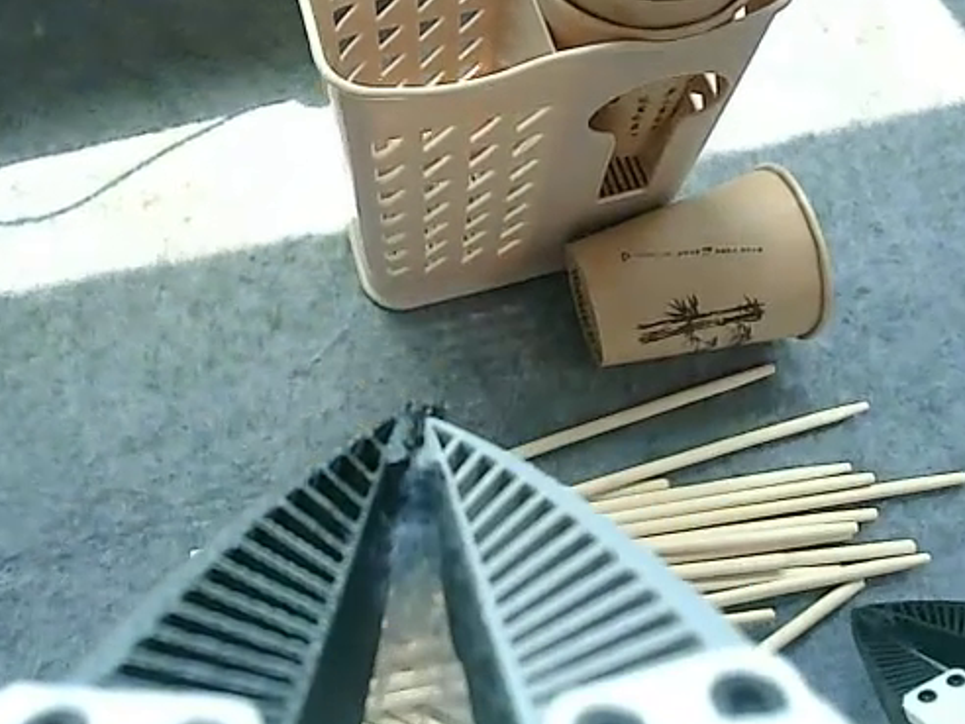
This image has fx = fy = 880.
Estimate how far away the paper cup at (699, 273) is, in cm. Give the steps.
Actual span: about 5.9 cm
Endpoints: (676, 202), (724, 345)
Span in pixels = sqrt((724 - 676)^2 + (345 - 202)^2) = 151 px
Distance from the camera = focal length * actual span / span in pixels = 880 * 5.9 / 151 = 34.4 cm
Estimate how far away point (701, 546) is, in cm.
34.4
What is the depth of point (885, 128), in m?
0.431
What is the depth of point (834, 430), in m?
0.372
